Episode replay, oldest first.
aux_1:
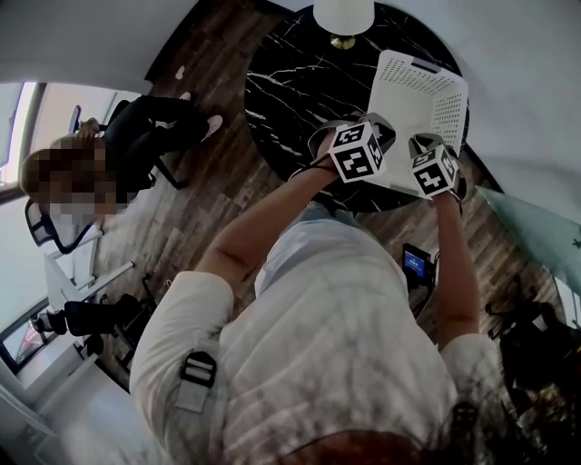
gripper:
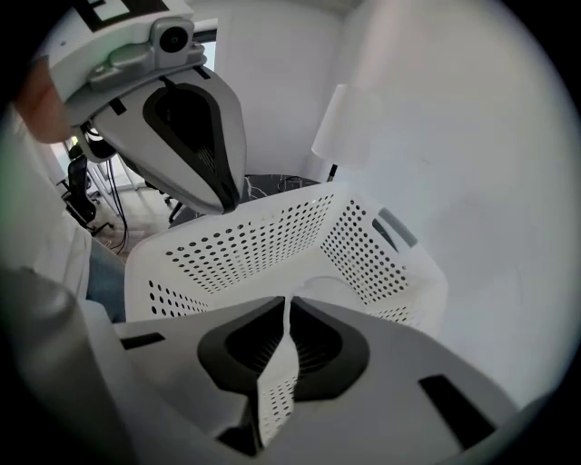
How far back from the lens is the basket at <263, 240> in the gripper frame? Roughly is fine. The basket at <263, 240> in the gripper frame sits 225 mm from the camera.
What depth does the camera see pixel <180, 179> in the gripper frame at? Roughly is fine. Along the camera's viewing axis, pixel <180, 179> in the gripper frame is 56 mm out.
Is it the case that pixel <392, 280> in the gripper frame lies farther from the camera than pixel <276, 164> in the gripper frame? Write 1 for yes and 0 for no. 0
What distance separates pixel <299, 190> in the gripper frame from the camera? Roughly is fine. The distance from the camera to pixel <299, 190> in the gripper frame comes out to 194 mm.
